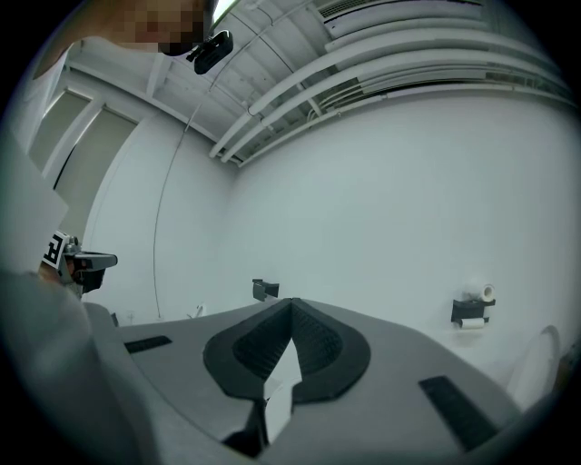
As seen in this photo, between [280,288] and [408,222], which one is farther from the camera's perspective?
[280,288]

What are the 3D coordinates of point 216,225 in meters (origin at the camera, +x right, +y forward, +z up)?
(-1.009, 1.705, 0.074)

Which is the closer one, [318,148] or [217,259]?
[318,148]

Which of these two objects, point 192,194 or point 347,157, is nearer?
point 347,157

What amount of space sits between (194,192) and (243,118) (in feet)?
3.547

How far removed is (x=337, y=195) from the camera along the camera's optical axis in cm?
83.0

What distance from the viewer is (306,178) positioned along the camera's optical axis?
1.043 meters

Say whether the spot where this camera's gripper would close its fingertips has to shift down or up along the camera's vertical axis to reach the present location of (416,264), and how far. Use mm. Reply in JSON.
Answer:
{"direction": "down", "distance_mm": 97}

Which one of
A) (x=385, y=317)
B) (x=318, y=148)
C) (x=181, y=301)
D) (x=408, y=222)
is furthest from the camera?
(x=181, y=301)

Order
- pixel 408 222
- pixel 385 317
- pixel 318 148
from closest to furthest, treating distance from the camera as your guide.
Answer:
pixel 385 317
pixel 408 222
pixel 318 148

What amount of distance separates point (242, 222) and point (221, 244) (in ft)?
1.596

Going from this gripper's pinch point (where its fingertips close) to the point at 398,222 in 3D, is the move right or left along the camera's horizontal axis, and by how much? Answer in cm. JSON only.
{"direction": "right", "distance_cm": 53.6}

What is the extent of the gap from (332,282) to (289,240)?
425mm

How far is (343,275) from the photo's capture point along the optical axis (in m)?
0.676

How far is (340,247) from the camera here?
72.8cm

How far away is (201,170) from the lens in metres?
1.594

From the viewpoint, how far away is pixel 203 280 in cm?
148.6

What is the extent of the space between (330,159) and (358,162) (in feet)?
0.729

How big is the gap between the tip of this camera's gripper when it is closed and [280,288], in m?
0.863

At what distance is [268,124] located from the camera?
1.180m

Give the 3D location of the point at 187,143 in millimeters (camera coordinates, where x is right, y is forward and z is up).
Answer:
(-1428, 1415, 1199)

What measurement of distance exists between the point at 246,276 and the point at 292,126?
5.972 feet

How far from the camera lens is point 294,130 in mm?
1216

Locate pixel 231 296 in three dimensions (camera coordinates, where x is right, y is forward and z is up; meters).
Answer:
(-0.604, 1.226, -0.654)

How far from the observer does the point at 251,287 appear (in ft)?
3.562

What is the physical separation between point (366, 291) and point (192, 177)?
214.0 centimetres

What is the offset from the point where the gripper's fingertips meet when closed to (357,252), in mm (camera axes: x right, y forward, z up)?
(349, 560, -60)
